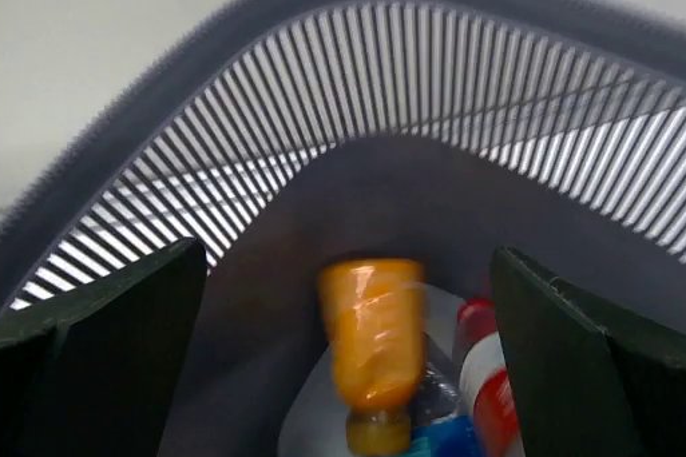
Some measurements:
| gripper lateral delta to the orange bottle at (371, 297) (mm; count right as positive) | 8 |
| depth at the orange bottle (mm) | 297 |
